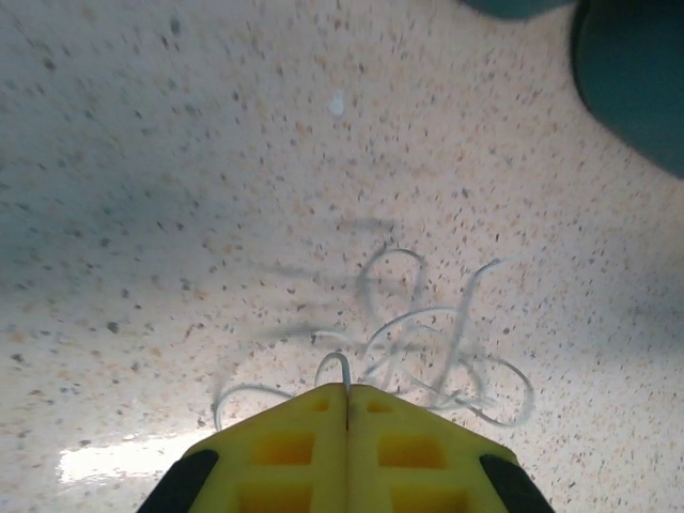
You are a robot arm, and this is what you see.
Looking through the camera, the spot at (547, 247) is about 22 cm away.
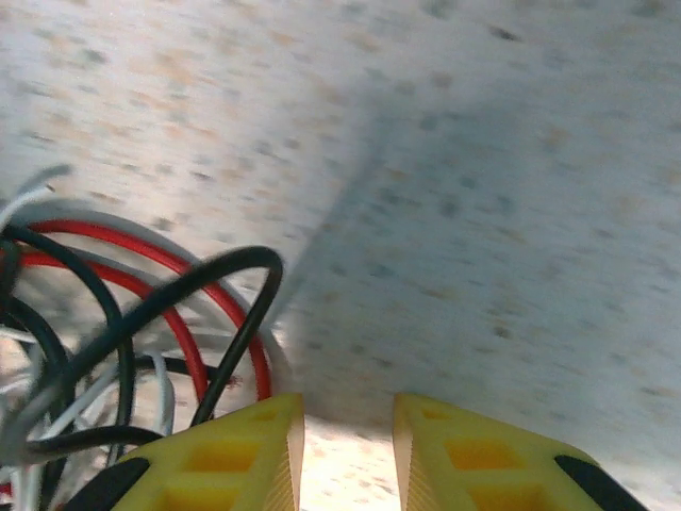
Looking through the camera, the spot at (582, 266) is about 8 cm away.
